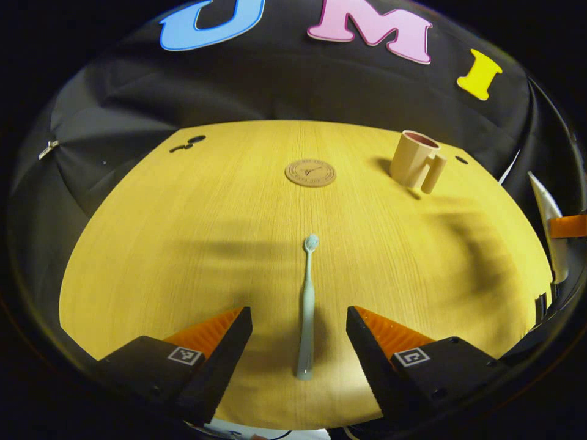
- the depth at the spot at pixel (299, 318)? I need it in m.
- 0.175 m from the camera.
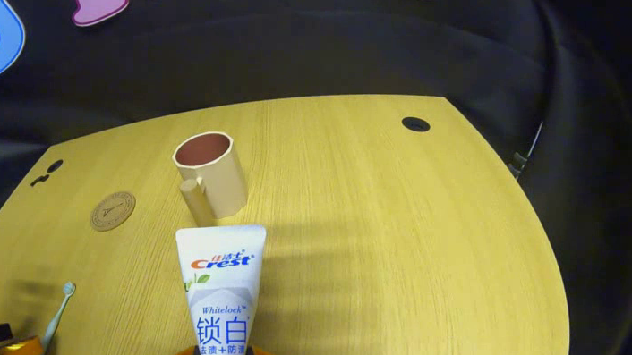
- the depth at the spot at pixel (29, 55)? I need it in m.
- 0.330 m from the camera.
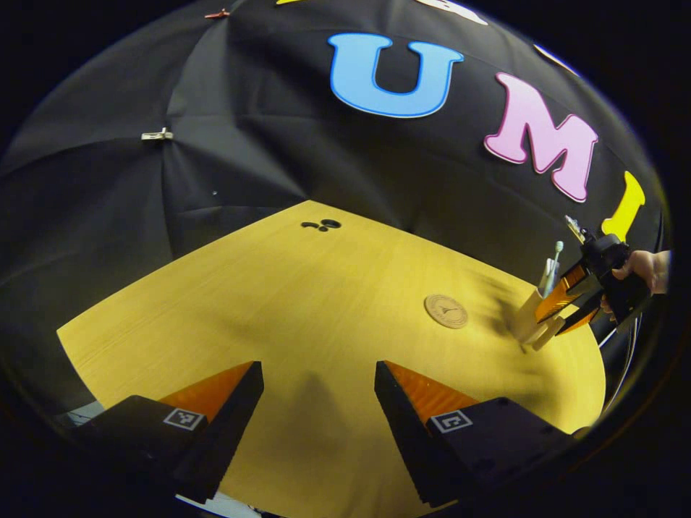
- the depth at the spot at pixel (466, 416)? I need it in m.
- 0.067 m from the camera.
